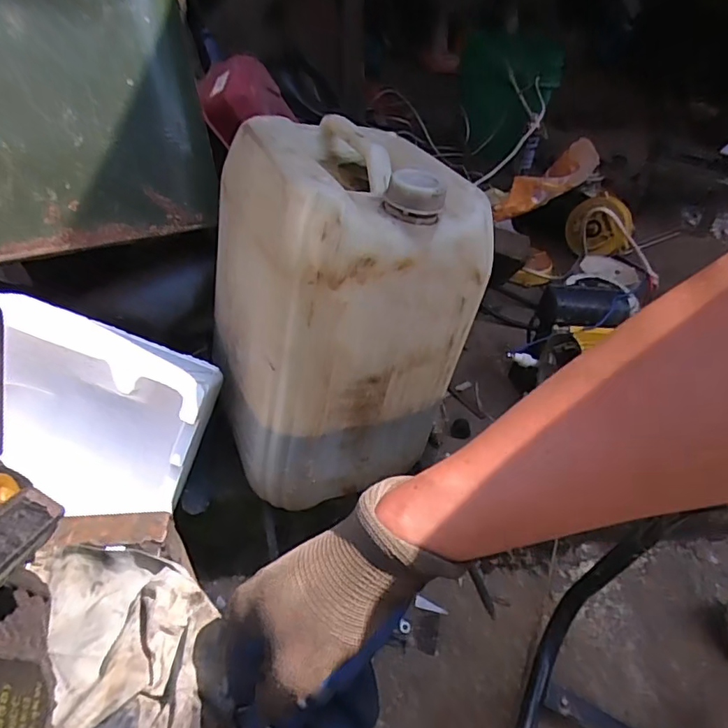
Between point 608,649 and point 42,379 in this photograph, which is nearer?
point 42,379

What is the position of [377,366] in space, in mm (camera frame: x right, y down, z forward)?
(13, 2, 512)

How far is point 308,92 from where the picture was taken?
1227 millimetres

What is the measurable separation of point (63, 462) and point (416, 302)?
0.463m

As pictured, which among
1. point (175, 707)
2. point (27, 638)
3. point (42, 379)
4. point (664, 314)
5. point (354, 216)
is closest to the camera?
point (664, 314)

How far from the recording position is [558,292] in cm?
77.3

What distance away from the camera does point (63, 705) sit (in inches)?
11.02

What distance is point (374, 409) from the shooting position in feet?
1.788

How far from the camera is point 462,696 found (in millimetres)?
651

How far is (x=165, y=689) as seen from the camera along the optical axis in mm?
298

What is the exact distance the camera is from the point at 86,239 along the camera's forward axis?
603 mm

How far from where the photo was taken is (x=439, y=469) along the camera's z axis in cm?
24.9

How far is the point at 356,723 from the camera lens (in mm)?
273

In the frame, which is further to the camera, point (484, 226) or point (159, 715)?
point (484, 226)

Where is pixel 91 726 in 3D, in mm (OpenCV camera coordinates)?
(-138, 183, 270)

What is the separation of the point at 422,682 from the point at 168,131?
730mm

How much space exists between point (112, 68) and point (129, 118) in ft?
0.168

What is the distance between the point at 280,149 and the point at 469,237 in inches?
7.44

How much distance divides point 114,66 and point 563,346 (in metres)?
0.670

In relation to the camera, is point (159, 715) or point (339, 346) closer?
point (159, 715)

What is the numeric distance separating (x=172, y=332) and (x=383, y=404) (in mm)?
321

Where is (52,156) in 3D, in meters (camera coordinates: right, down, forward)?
(-0.335, -0.223, 0.574)

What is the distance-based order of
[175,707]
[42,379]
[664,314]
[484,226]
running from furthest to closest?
[42,379]
[484,226]
[175,707]
[664,314]
